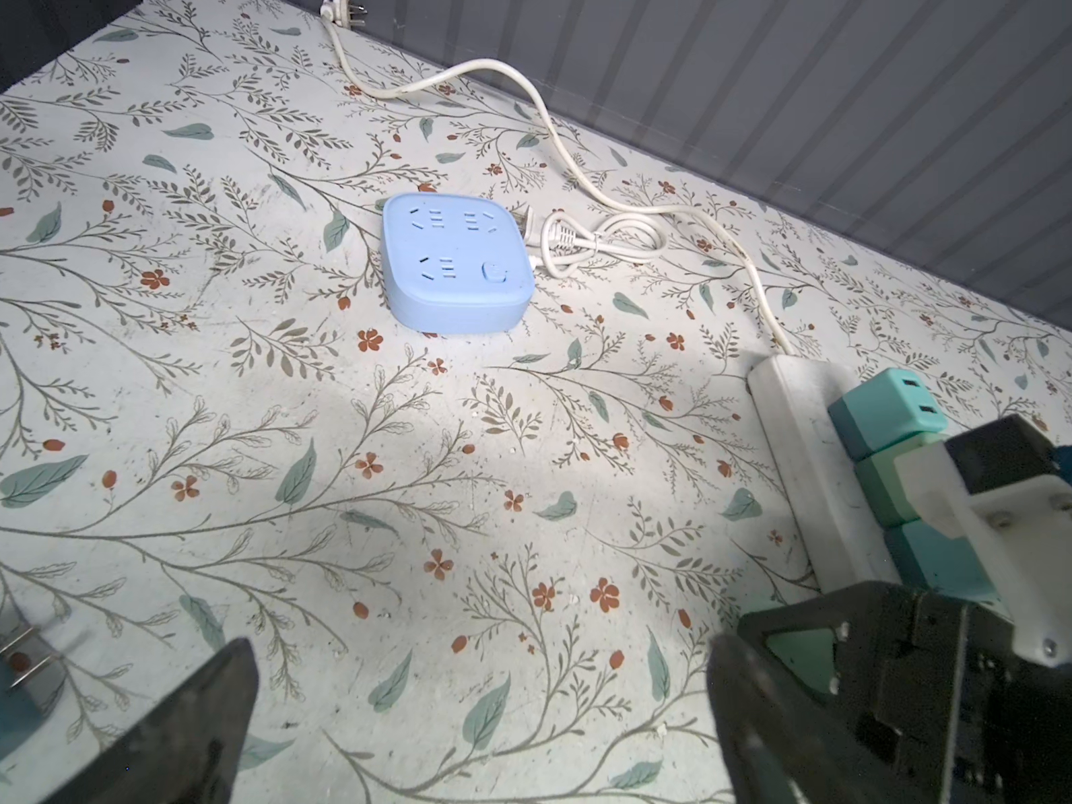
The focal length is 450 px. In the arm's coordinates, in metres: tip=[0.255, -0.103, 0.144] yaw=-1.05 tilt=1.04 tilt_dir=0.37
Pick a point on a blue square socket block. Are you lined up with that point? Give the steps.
Blue square socket block: at (458, 262)
Where the gripper would land if it went straight down: (401, 690)
Gap right in the image ≈ 0.013 m
Gap up in the image ≈ 0.223 m
Image right, in the arm's axes = (cos(yaw), sin(yaw)) = (cos(-1.05), sin(-1.05)) = (0.498, -0.867)
Image up, in the arm's axes = (-sin(yaw), cos(yaw)) = (0.867, 0.498)
Move = gap right × image right + gap up × image up = 0.013 × (0.498, -0.867) + 0.223 × (0.867, 0.498) = (0.200, 0.100) m
Target = tip + move = (0.255, -0.103) + (0.200, 0.100) = (0.455, -0.003) m
Distance to move = √(0.200² + 0.100²) = 0.224 m
Lined up (within 0.02 m)? 0.224 ≥ 0.02, so no
